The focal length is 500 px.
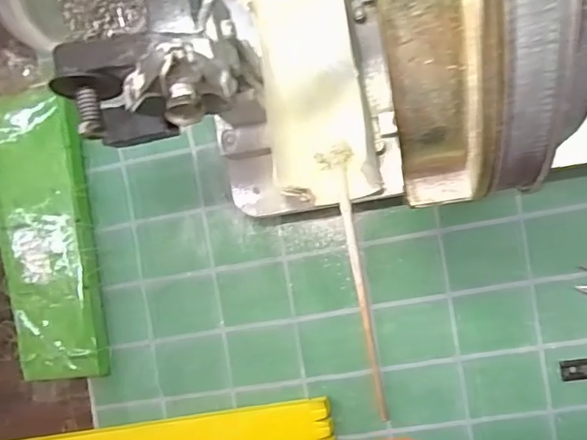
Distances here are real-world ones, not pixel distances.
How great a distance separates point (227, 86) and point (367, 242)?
13.3 centimetres

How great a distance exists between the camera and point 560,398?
0.868 ft

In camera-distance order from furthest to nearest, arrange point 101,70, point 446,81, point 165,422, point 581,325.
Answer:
point 165,422 → point 581,325 → point 101,70 → point 446,81

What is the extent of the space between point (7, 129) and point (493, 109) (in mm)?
324

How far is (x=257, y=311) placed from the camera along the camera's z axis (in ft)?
1.037

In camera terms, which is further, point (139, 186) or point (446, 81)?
point (139, 186)

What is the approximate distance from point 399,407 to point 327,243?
0.356 ft

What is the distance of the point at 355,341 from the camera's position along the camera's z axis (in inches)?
11.78

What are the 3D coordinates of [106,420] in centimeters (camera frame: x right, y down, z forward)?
(-12.2, 13.5, 33.8)

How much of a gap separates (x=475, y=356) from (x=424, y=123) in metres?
0.194

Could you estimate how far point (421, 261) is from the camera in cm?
29.5

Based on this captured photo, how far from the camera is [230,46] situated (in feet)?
0.738

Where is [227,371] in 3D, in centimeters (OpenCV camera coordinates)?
(-4.1, 9.8, 31.8)

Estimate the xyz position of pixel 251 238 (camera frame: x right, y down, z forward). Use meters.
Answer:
(-0.024, 0.013, 0.321)

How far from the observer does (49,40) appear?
315 millimetres

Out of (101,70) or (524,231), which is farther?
(524,231)

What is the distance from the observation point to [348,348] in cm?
30.0

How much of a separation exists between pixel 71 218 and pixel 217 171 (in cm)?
9.4

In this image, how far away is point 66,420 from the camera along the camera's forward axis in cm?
34.6

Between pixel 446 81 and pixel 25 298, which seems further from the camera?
pixel 25 298

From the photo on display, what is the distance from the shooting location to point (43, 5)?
32.9 centimetres

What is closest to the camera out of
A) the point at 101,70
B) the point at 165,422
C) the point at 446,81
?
the point at 446,81

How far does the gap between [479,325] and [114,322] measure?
9.06 inches
